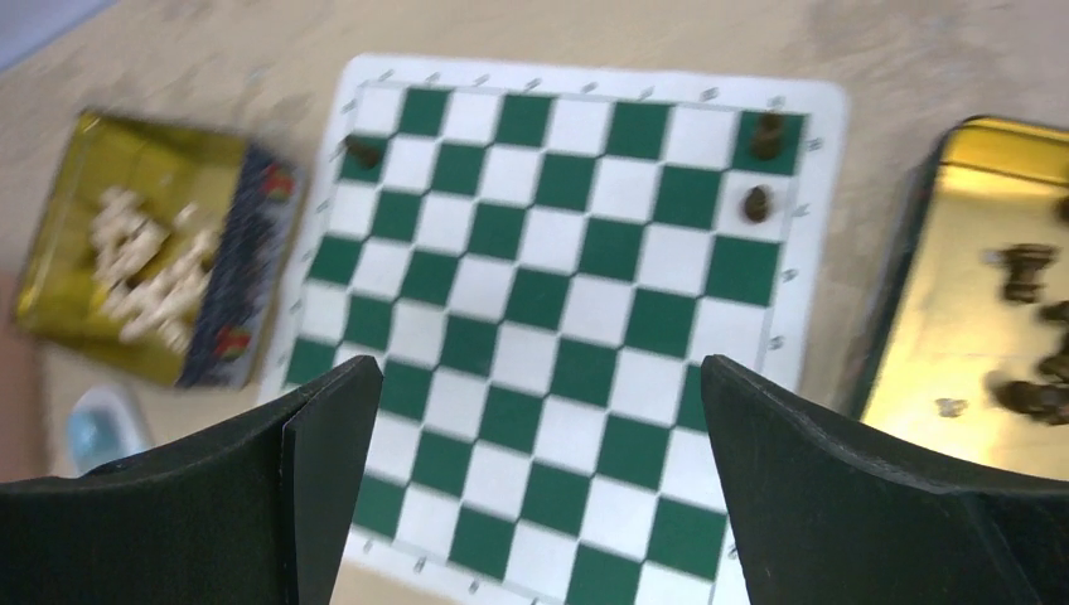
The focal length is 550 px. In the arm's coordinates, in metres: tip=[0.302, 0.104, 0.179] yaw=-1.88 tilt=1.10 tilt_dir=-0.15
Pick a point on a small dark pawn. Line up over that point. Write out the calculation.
Small dark pawn: pixel (767, 144)
Spot straight below the gripper: (634, 388)
Error right in the picture: about 0.077 m
Error up in the picture: about 0.126 m
Picture right, in the arm's axes = (cos(yaw), sin(yaw)) = (cos(-1.88), sin(-1.88)) = (-0.304, -0.953)
Picture up, in the arm's axes = (-sin(yaw), cos(yaw)) = (0.953, -0.304)
Move = error right * picture right + error up * picture up = 0.077 * (-0.304, -0.953) + 0.126 * (0.953, -0.304) = (0.097, -0.112) m
Goal = tip + move = (0.302, 0.104) + (0.097, -0.112) = (0.399, -0.008) m
Length of the move = sqrt(0.097^2 + (-0.112)^2) = 0.148 m
Lined up to begin with (within 0.02 m)? 0.148 >= 0.02, so no
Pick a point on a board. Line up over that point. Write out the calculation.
Board: pixel (540, 261)
Spot straight below the gripper: (634, 388)
Error right in the picture: about -0.055 m
Error up in the picture: about 0.077 m
Picture right, in the arm's axes = (cos(yaw), sin(yaw)) = (cos(-1.88), sin(-1.88)) = (-0.304, -0.953)
Picture up, in the arm's axes = (-sin(yaw), cos(yaw)) = (0.953, -0.304)
Move = error right * picture right + error up * picture up = -0.055 * (-0.304, -0.953) + 0.077 * (0.953, -0.304) = (0.090, 0.029) m
Goal = tip + move = (0.302, 0.104) + (0.090, 0.029) = (0.392, 0.133) m
Length of the move = sqrt(0.090^2 + 0.029^2) = 0.095 m
Lined up to begin with (within 0.02 m)? 0.095 >= 0.02, so no
